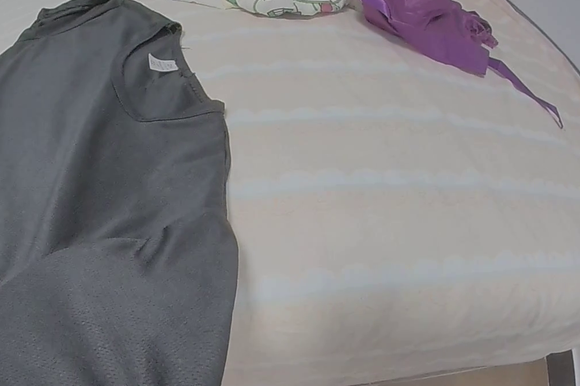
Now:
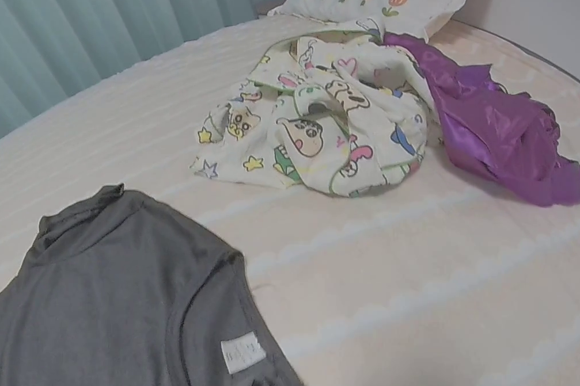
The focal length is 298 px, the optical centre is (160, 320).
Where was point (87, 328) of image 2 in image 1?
[57, 71]
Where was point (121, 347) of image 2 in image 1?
[80, 75]
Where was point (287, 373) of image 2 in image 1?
[187, 79]
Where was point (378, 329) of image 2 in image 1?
[257, 70]
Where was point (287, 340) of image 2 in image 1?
[193, 69]
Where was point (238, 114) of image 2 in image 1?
out of view
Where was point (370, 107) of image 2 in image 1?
out of view
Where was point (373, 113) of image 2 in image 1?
out of view
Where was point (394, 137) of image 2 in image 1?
out of view
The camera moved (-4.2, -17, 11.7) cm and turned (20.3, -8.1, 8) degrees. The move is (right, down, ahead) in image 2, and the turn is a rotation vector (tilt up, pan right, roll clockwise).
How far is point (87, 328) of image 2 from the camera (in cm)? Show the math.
Match in image 1: (57, 71)
Lens distortion: too large to triangulate
Depth by eye ≈ 26.4 cm
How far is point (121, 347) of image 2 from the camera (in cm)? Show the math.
Match in image 1: (80, 75)
Lens distortion: too large to triangulate
Depth by eye ≈ 23.8 cm
